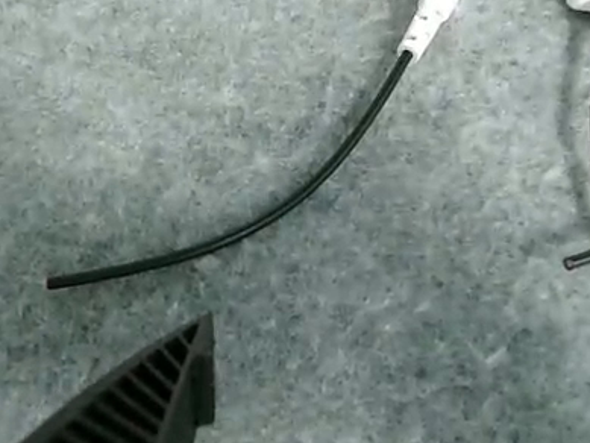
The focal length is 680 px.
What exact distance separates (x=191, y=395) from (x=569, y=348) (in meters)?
0.110

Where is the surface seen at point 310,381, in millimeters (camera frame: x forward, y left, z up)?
(180, -4, -42)

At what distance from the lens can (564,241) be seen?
0.195 meters

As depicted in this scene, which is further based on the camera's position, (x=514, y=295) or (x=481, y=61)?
(x=481, y=61)

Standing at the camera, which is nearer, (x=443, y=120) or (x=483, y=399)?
(x=483, y=399)

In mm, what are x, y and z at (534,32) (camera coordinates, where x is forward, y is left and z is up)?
(217, -73, 58)

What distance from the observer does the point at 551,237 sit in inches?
7.69

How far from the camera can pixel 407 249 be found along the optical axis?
0.630ft

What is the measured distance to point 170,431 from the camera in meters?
0.105

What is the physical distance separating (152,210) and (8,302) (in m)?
0.047

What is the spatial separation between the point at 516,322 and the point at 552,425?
2.7cm

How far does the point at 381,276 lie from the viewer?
0.189m

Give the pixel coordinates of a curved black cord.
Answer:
(258, 225)

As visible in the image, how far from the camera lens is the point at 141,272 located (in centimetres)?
18.6

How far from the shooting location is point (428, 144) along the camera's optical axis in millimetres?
203

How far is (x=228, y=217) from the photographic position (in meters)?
0.193

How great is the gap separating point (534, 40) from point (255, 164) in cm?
9.4
